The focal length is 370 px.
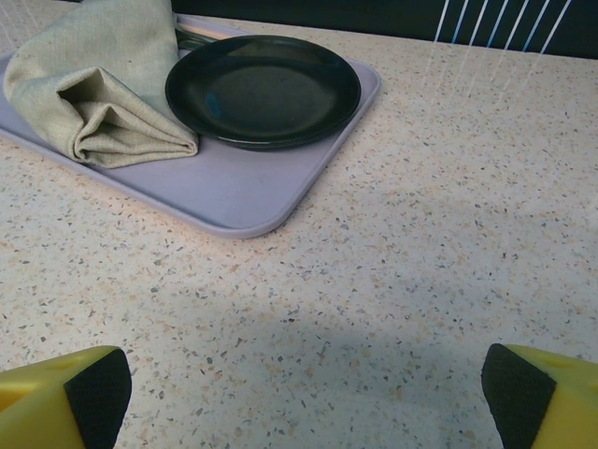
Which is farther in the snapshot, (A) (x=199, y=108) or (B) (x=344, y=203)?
(A) (x=199, y=108)

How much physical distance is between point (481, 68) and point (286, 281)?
12.03 inches

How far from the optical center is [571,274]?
0.671 ft

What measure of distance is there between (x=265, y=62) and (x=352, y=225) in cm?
18.0

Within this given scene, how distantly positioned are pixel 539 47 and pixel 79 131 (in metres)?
0.442

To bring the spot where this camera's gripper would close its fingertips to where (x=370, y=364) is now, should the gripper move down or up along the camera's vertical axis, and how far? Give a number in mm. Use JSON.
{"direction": "down", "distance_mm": 29}

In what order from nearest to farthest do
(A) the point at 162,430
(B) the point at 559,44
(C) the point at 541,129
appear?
(A) the point at 162,430 < (C) the point at 541,129 < (B) the point at 559,44

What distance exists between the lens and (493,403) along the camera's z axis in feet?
0.291

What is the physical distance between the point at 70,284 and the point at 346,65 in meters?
0.256

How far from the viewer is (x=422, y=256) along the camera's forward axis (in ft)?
0.690

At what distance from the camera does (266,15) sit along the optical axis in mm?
412

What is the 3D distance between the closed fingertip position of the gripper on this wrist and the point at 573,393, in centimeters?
5.5

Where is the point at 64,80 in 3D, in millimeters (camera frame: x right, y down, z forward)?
(-138, -86, 212)

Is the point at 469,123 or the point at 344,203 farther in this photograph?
the point at 469,123

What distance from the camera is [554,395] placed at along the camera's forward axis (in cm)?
6.8

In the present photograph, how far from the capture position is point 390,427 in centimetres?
15.4

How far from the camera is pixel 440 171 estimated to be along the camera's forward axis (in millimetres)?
258

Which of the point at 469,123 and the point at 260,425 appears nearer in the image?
the point at 260,425

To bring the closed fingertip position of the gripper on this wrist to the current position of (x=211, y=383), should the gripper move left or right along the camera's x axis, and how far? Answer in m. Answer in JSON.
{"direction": "left", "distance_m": 0.041}

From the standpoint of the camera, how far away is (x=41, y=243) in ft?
0.689

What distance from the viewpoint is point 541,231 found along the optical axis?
0.224 meters

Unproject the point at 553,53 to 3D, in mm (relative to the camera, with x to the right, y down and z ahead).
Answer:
(270, -186, 386)

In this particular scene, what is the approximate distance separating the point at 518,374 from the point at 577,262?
6.87 inches

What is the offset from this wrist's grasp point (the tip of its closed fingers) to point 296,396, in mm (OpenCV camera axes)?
(-3, 40, 68)

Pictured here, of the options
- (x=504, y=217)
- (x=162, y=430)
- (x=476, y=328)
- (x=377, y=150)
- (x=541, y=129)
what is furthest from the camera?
(x=541, y=129)

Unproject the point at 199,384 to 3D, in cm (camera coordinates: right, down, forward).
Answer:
(-4.5, 7.0, 16.3)

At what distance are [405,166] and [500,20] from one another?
0.240 metres
